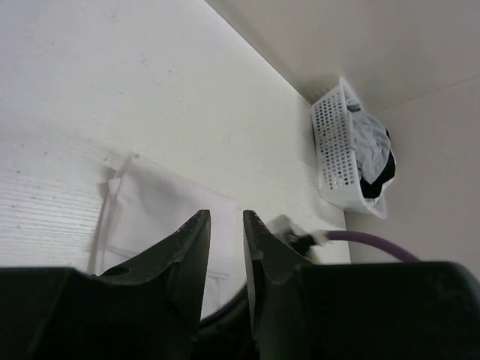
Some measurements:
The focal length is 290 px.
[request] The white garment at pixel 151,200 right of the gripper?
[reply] Nope
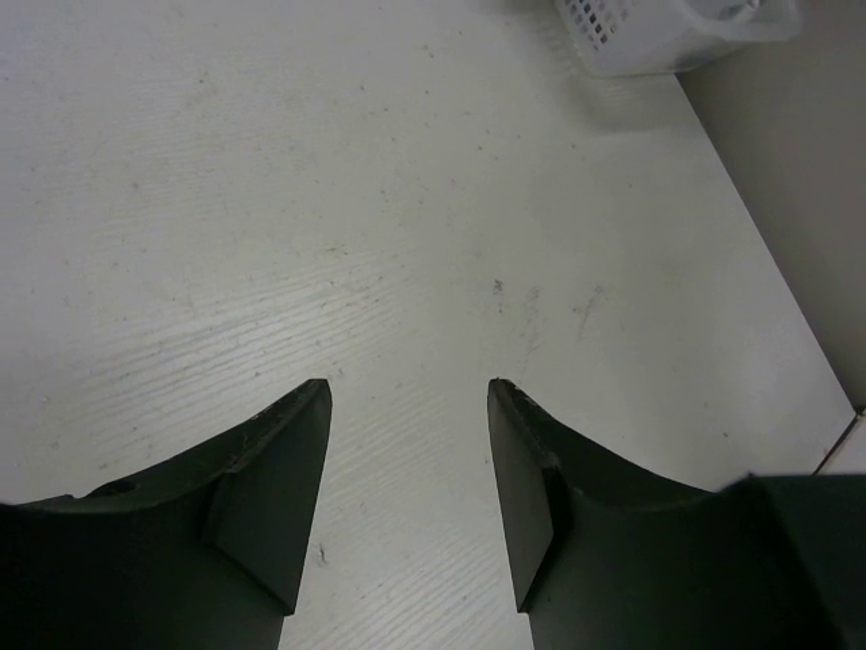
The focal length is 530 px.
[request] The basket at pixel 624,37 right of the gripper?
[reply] Yep
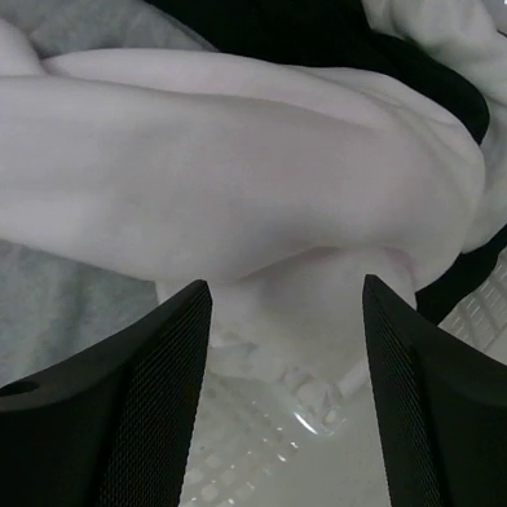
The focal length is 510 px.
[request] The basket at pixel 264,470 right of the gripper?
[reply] Nope
